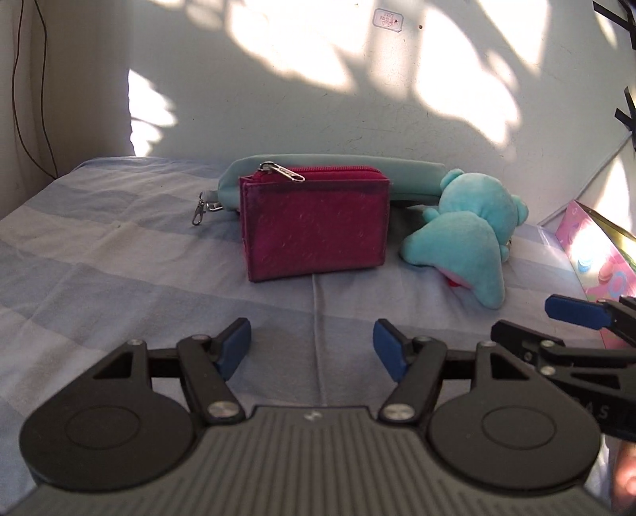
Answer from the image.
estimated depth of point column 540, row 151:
31.4 cm.
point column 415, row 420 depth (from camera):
5.6 cm.
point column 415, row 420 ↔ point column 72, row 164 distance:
56.5 cm.
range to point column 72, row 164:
36.7 cm.
